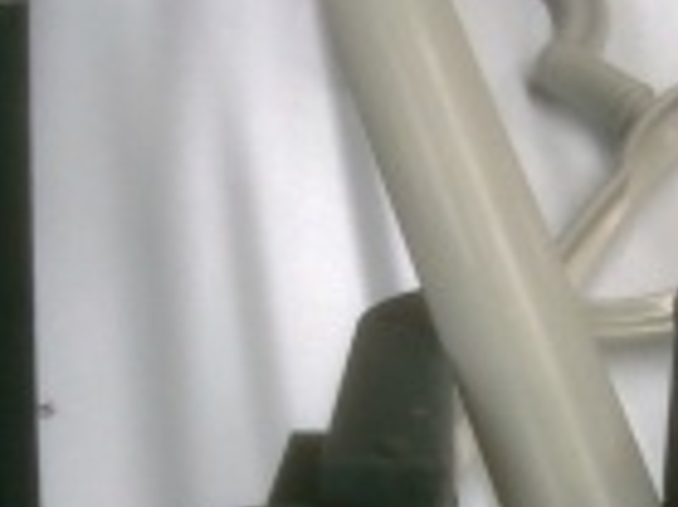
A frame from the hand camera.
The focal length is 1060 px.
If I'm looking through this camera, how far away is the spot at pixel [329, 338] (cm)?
Approx. 22.2 cm

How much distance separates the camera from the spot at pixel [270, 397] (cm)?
Approx. 21.6 cm

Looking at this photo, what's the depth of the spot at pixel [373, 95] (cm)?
Approx. 11.3 cm

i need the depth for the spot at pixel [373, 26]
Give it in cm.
Approx. 11.6 cm

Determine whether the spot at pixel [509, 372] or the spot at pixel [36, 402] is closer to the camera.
The spot at pixel [509, 372]

